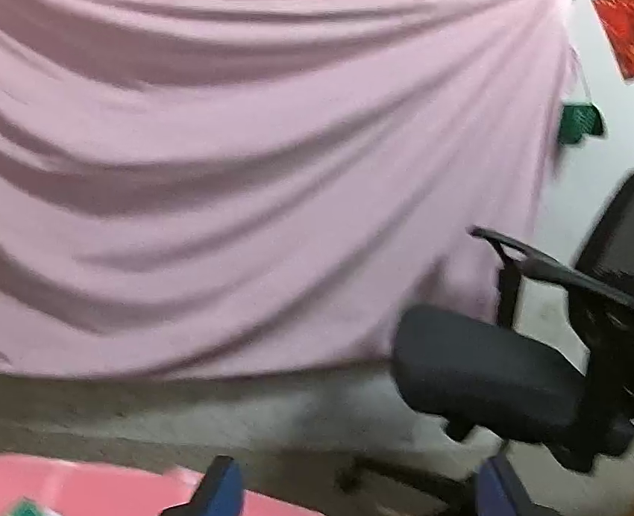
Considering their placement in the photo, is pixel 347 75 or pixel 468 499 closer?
pixel 468 499

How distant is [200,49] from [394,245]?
62.1 centimetres

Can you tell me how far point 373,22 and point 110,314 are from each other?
85.7 centimetres

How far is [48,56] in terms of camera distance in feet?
2.557

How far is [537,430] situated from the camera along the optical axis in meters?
0.550

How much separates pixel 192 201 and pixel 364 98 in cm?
43.0

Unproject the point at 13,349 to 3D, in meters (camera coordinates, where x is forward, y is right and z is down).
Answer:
(0.826, -0.668, 0.162)

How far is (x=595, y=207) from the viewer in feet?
4.117

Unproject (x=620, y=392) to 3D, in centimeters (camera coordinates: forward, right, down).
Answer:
(48.7, 40.0, 16.1)

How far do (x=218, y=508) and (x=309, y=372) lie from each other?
3.493 ft

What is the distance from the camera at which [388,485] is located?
1.063 metres

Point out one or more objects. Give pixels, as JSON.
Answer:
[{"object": "black office chair", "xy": [541, 360]}]

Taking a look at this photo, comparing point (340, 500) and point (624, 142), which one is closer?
point (340, 500)

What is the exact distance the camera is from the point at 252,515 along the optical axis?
0.286m

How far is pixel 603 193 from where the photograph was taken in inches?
49.41

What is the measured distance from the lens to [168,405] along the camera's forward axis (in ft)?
3.465

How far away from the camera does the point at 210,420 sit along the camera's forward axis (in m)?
1.093
